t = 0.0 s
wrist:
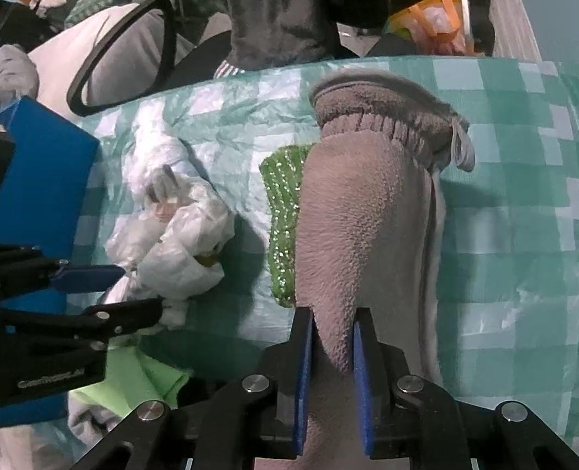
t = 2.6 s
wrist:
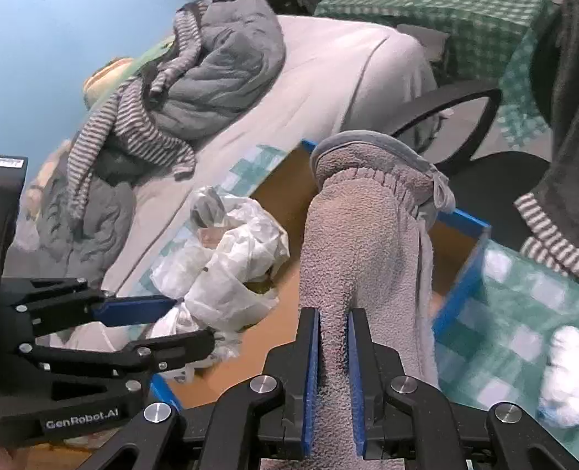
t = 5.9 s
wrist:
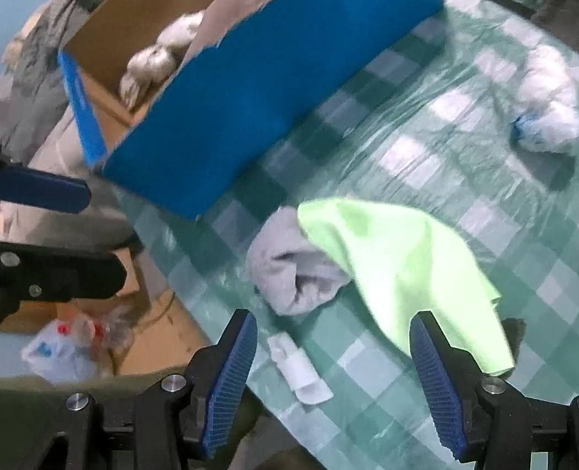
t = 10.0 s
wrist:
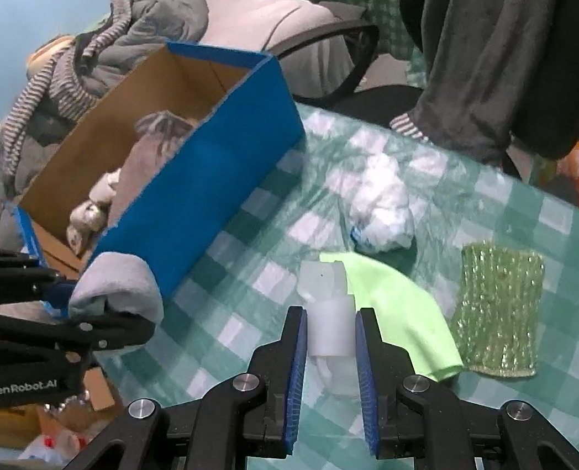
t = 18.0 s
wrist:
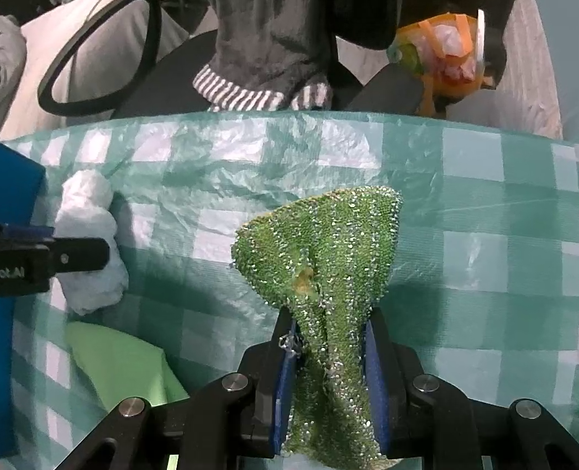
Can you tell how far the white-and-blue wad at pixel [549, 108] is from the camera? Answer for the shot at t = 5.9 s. The distance between the lens and the white-and-blue wad at pixel [549, 108] is 0.158 metres.
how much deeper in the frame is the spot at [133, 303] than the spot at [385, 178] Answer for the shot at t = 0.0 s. The difference in camera distance, the spot at [133, 303] minus the spot at [385, 178], is 0.056 metres.
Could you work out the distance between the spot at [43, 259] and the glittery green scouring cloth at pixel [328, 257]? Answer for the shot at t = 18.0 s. Straight-line distance, the spot at [43, 259] to the glittery green scouring cloth at pixel [328, 257]: 0.117 metres.
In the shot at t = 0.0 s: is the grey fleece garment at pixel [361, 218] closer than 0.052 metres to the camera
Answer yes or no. no
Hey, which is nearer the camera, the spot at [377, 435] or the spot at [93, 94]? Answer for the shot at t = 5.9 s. Of the spot at [377, 435] and the spot at [93, 94], nearest the camera position is the spot at [377, 435].
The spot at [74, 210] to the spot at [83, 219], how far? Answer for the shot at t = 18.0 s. The distance from the spot at [74, 210] to the spot at [83, 219] is 0.010 metres.
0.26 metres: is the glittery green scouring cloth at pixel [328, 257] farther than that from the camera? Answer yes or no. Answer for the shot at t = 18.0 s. no
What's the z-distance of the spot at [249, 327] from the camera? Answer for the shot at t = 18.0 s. The depth of the spot at [249, 327] is 0.179 metres.
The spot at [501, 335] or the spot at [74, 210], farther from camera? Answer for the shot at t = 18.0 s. Checking the spot at [501, 335] against the spot at [74, 210], the farther from the camera turns out to be the spot at [74, 210].
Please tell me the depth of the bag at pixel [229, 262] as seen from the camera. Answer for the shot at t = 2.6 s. The bag at pixel [229, 262] lies at roughly 0.184 metres from the camera.
